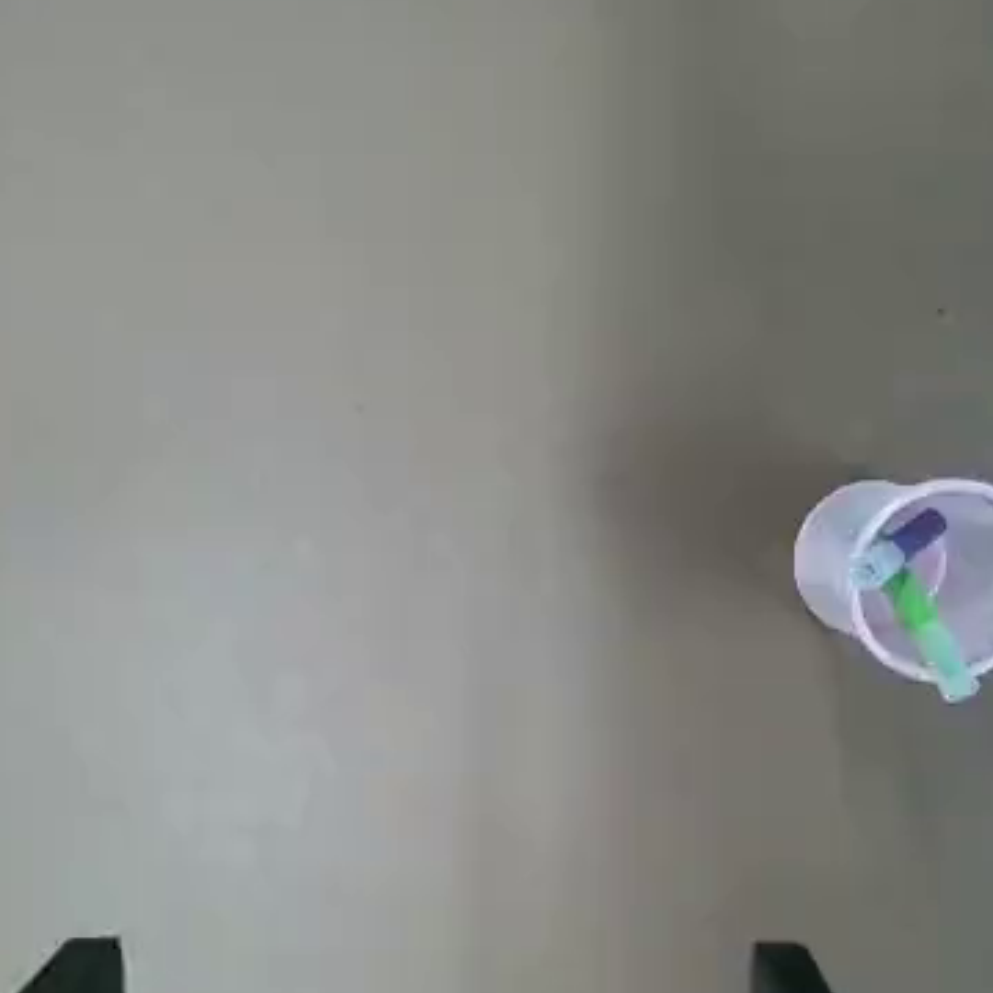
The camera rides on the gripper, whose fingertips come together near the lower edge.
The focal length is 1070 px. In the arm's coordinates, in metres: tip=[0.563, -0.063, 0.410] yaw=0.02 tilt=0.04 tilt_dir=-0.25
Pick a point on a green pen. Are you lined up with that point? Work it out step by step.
Green pen: at (911, 602)
Spot straight below the gripper: (469, 601)
Offset right in the picture ≈ 0.201 m
Offset up in the picture ≈ 0.009 m
Picture right, in the arm's axes = (cos(yaw), sin(yaw)) = (cos(0.02), sin(0.02)) = (1.000, 0.020)
Picture up, in the arm's axes = (-sin(yaw), cos(yaw)) = (-0.020, 1.000)
Move = offset right × picture right + offset up × picture up = 0.201 × (1.000, 0.020) + 0.009 × (-0.020, 1.000) = (0.201, 0.013) m
New position = tip + move = (0.563, -0.063) + (0.201, 0.013) = (0.764, -0.050) m
Length of the move = √(0.201² + 0.013²) = 0.201 m
Lined up (within 0.02 m)? 0.201 ≥ 0.02, so no
